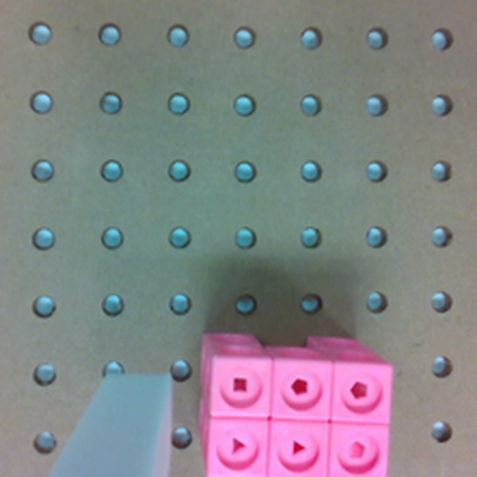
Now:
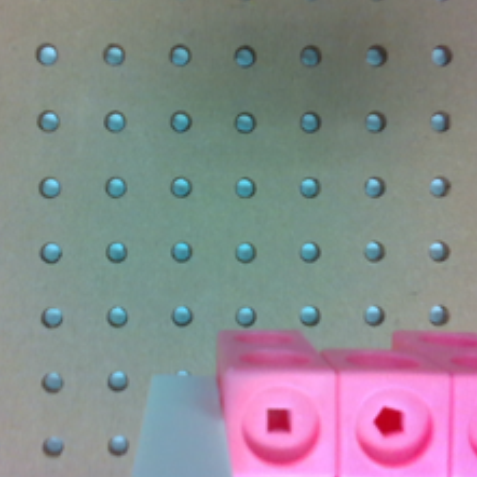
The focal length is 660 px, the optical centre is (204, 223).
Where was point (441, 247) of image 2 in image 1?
[443, 296]
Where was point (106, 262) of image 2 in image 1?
[102, 315]
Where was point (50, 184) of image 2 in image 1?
[44, 235]
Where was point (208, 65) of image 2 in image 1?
[207, 114]
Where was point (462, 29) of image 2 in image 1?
[463, 78]
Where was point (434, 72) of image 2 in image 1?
[435, 121]
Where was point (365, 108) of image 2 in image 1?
[366, 158]
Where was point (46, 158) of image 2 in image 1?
[40, 209]
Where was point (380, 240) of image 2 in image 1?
[382, 291]
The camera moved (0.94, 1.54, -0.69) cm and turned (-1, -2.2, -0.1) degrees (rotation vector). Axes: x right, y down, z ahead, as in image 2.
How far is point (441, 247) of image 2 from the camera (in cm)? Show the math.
In image 1: (443, 296)
Lens distortion: small
Without the rotation = (443, 296) rotated by (1, 2.2, 0.1) degrees = (472, 286)
Shift in y = 286 − 247 = 39 px
Pixels from centre = 286 − 223 = 63 px
Depth = (focal length × move down − pixels from centre × move ahead) / shift = (660 × 1.54 − 63 × (-0.69)) / 39 = (1016.4 − (-43.47)) / 39 = 1059.87 / 39 = 27.2 cm
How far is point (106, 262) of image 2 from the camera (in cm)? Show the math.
In image 1: (102, 315)
Lens distortion: small
Without the rotation = (102, 315) rotated by (1, 2.2, 0.1) degrees = (128, 303)
Shift in y = 303 − 262 = 41 px
Pixels from centre = 303 − 223 = 80 px
Depth = (focal length × move down − pixels from centre × move ahead) / shift = (660 × 1.54 − 80 × (-0.69)) / 41 = (1016.4 − (-55.2)) / 41 = 1071.6 / 41 = 26.1 cm
